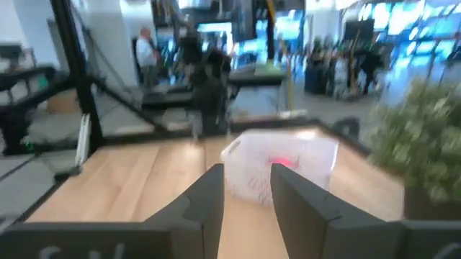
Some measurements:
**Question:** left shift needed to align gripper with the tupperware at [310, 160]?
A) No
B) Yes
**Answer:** A

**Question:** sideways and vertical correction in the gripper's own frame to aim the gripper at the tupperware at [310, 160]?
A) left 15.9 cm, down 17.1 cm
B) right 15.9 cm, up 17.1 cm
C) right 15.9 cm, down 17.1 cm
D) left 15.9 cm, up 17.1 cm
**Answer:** C

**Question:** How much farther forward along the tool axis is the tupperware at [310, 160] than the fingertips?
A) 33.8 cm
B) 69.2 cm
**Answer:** A

